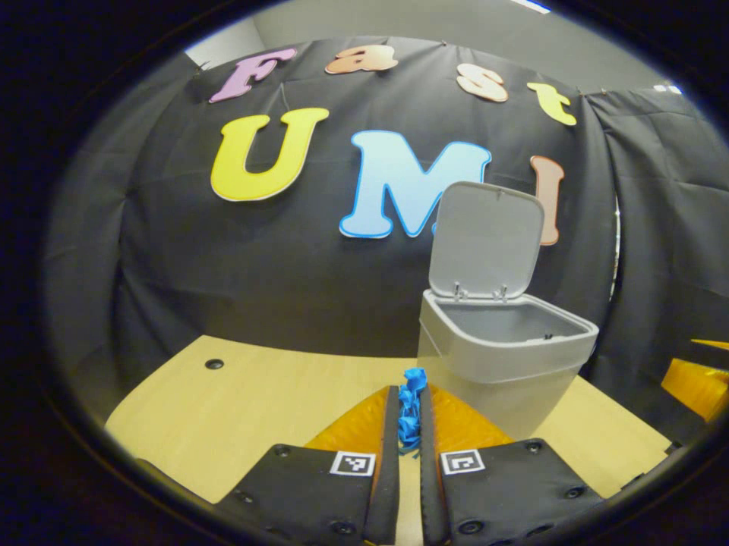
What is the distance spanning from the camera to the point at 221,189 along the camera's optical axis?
593 millimetres

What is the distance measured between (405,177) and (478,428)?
62.9cm

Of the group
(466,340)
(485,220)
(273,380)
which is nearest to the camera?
(466,340)

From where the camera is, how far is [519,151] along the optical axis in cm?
57.4

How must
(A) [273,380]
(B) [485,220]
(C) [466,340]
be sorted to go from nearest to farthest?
(C) [466,340] → (B) [485,220] → (A) [273,380]

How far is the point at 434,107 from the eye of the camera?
554mm

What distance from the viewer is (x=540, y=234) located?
0.381m

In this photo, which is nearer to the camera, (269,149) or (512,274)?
(512,274)

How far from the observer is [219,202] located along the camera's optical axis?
0.605 m

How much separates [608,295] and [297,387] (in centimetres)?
123.7

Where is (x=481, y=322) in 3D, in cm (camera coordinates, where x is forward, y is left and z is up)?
(39.8, -21.1, -10.5)

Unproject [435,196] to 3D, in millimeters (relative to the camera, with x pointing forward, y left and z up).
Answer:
(596, -183, 235)

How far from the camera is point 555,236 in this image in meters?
0.619

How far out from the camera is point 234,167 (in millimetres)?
582

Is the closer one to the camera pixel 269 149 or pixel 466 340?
pixel 466 340

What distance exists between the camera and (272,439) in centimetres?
32.6

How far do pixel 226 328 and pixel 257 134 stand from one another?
683 millimetres

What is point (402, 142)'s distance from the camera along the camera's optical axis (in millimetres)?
571

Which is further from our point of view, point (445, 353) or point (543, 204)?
point (543, 204)

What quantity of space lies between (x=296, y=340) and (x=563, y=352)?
662 mm

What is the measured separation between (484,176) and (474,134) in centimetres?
16.3

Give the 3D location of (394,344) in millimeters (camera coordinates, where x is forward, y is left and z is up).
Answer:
(683, -84, -240)

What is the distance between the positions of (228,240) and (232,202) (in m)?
0.123
